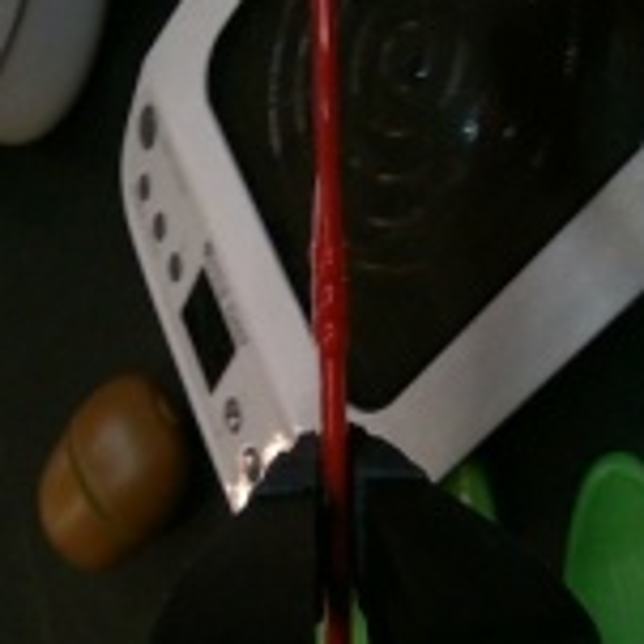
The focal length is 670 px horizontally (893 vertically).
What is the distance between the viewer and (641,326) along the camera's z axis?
180 mm

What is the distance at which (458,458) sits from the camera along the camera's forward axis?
0.557ft

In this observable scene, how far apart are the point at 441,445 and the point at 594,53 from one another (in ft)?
0.261

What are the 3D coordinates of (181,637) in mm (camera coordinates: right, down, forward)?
(-16, 27, 74)

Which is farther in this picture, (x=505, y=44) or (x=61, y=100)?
(x=61, y=100)

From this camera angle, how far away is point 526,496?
189 millimetres

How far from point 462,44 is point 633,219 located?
57mm

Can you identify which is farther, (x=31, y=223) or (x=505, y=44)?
(x=31, y=223)

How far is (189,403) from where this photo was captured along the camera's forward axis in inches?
10.07

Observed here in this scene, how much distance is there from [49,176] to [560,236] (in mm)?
248

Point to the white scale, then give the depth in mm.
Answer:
(475, 138), 176 mm

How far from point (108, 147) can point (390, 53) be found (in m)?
0.157

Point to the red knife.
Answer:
(330,185)

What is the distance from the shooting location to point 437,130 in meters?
0.182

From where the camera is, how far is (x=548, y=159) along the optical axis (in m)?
0.166

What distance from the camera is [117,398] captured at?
0.233m

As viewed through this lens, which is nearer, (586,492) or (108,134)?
(586,492)

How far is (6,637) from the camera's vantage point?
11.96 inches

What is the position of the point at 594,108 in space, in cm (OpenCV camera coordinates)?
(6.4, -3.7, 16.2)
